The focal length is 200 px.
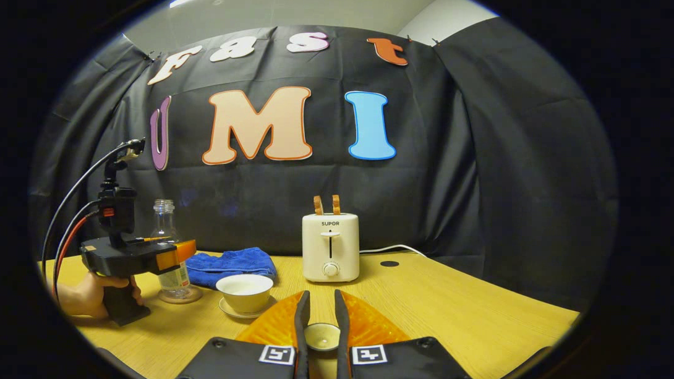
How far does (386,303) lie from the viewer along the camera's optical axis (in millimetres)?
275

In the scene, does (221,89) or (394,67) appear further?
(394,67)

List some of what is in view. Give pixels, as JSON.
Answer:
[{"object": "small teacup lid", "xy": [321, 336]}]

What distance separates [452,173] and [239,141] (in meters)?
0.755

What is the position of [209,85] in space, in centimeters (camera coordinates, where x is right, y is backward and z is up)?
(-51.0, -57.9, 50.9)

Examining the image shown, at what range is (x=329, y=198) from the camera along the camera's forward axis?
24.84 inches

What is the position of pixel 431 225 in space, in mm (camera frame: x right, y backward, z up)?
(347, -644, -140)

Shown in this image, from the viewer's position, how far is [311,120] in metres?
0.634

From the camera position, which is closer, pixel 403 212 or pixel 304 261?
pixel 304 261

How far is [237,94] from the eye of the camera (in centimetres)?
58.5

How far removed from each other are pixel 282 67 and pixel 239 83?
18.8cm

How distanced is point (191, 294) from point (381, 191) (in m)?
0.616

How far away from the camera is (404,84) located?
70.7cm

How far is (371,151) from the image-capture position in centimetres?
64.9

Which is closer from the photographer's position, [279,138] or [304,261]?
[304,261]

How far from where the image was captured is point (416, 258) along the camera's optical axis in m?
0.560

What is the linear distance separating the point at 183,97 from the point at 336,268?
36.36 inches

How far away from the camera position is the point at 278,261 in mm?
564
